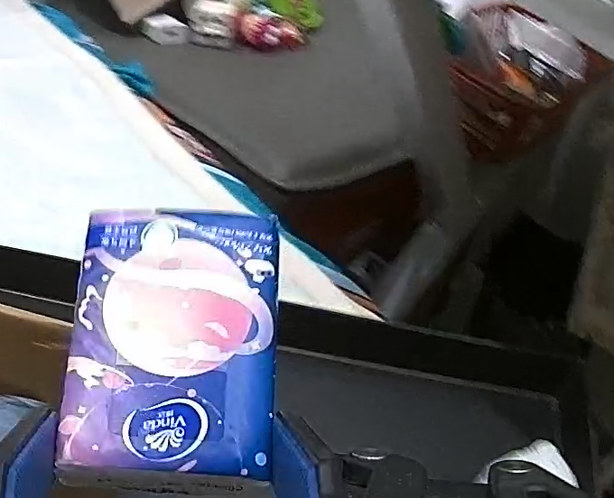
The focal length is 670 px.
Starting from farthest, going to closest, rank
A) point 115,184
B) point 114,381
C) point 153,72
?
1. point 153,72
2. point 115,184
3. point 114,381

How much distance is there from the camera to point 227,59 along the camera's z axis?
69.5 cm

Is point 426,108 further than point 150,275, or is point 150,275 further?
point 426,108

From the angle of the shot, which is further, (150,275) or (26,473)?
(150,275)

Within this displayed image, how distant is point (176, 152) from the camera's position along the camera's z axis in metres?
0.483

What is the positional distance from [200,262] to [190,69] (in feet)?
1.844

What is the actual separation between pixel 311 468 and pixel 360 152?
1.672 feet

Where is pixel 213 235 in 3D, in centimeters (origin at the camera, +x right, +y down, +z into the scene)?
(-2.0, -0.3, 14.5)

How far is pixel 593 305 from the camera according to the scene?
2.086 ft

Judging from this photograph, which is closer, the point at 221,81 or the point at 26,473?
the point at 26,473

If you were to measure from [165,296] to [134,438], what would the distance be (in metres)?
0.031

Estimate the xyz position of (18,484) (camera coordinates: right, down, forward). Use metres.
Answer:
(-0.043, 0.037, 0.092)

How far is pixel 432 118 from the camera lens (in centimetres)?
53.0

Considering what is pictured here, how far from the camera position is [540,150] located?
820 mm

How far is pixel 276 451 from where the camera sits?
12.2 cm

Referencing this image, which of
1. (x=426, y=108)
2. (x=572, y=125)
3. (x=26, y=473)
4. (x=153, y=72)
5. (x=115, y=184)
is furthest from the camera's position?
(x=572, y=125)

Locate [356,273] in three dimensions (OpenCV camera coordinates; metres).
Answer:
(0.060, 0.029, 0.809)

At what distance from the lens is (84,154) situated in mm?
473

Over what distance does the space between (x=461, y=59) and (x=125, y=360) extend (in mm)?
487

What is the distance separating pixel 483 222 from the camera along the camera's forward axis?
0.780 m

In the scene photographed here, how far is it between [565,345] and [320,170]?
1.192 ft

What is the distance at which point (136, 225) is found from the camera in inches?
5.68

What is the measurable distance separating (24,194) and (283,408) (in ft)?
0.776
